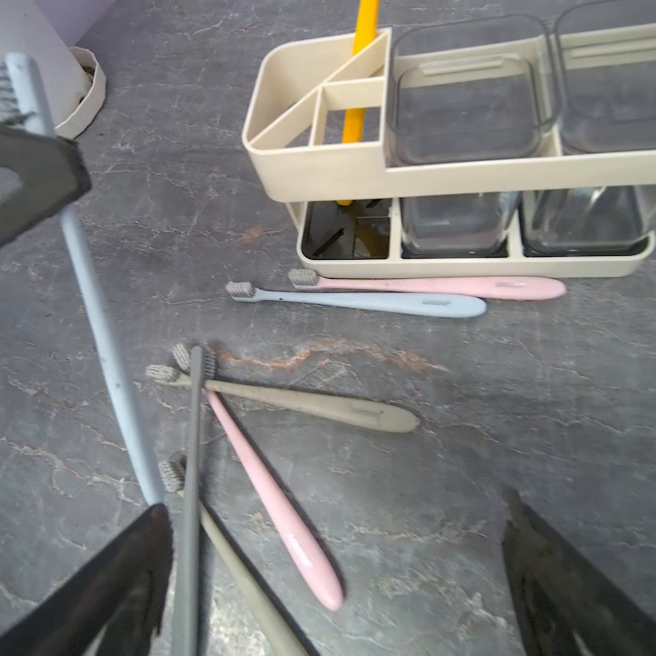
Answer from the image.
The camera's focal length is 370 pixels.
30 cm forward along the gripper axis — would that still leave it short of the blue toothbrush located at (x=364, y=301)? no
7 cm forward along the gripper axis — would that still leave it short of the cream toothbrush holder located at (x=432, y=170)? yes
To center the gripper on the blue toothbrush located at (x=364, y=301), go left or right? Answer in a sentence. Measured against the claw, the blue toothbrush located at (x=364, y=301) lies right.
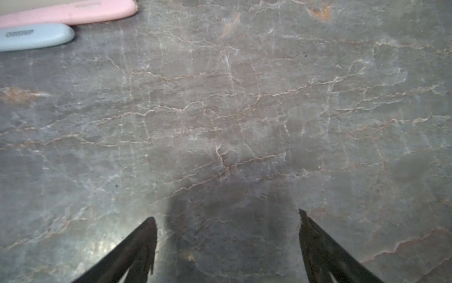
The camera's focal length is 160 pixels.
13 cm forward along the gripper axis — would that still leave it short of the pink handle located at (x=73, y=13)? no
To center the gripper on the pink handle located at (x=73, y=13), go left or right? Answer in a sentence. Measured against the claw, the pink handle located at (x=73, y=13) lies left.
